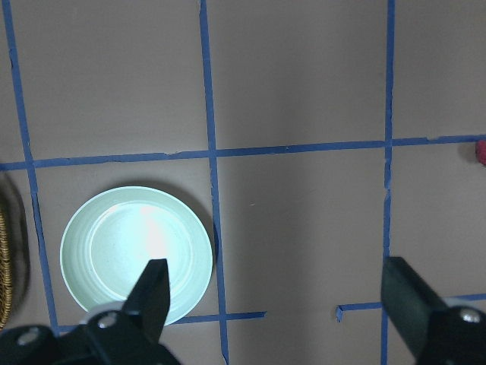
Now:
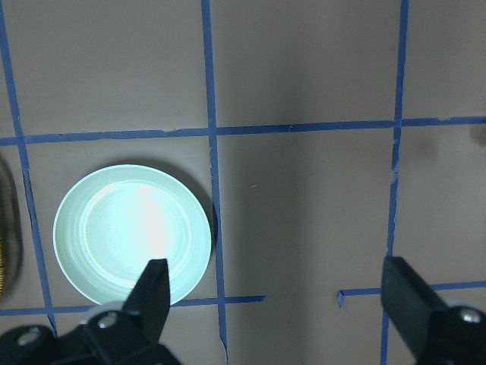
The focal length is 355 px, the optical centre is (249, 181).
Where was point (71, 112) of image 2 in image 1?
[78, 137]
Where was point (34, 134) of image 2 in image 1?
[43, 158]
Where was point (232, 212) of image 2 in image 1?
[232, 230]
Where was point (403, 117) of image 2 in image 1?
[393, 137]
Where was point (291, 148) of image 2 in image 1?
[288, 168]
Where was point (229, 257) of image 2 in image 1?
[230, 274]
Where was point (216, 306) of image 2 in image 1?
[217, 322]
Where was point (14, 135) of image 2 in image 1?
[23, 160]
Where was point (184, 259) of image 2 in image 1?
[186, 277]
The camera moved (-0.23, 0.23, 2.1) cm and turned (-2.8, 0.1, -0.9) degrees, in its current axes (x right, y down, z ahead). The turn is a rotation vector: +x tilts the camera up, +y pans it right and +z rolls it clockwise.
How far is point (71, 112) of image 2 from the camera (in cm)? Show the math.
In image 1: (78, 137)
Lens distortion: small
Corrected for the turn = (78, 137) rotated by (2.8, -0.1, 0.9) degrees = (77, 117)
Parallax in x = 77 − 71 = 6 px, too small to triangulate
Estimated depth ≈ 44.2 cm
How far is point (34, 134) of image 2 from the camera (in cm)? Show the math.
In image 1: (43, 158)
Lens distortion: small
Corrected for the turn = (43, 158) rotated by (2.8, -0.1, 0.9) degrees = (42, 137)
Parallax in x = 42 − 34 = 8 px, too small to triangulate
Estimated depth ≈ 44.5 cm
